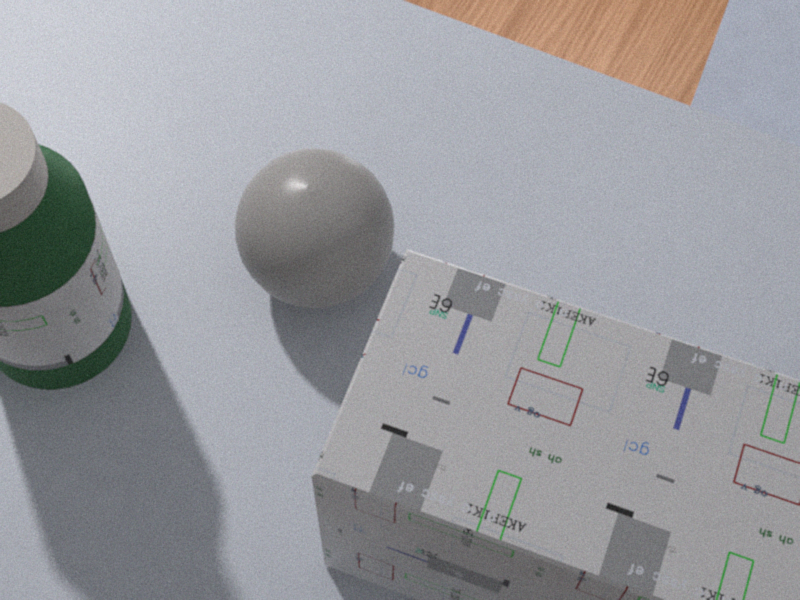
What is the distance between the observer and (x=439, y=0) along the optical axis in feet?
3.831

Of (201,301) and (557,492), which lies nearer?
(557,492)

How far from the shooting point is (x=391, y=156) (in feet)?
1.397

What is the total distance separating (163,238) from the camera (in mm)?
412

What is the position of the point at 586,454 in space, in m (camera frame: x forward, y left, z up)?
(0.301, -0.042, -0.035)

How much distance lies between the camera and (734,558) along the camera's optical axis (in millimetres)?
291

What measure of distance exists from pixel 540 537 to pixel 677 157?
6.89 inches

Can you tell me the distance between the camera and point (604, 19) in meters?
1.161

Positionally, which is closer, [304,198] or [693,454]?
[693,454]

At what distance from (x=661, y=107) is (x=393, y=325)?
0.163m

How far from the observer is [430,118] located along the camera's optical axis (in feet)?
1.418

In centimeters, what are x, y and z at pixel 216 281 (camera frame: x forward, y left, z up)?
(40.6, 5.5, 0.6)

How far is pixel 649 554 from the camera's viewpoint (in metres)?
0.292

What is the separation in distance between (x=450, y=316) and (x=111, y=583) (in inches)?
4.98

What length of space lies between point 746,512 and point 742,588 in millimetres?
17

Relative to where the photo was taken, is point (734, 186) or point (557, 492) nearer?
point (557, 492)

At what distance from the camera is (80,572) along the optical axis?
1.204 feet

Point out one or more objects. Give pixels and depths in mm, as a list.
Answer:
- ball (314, 228): 365 mm
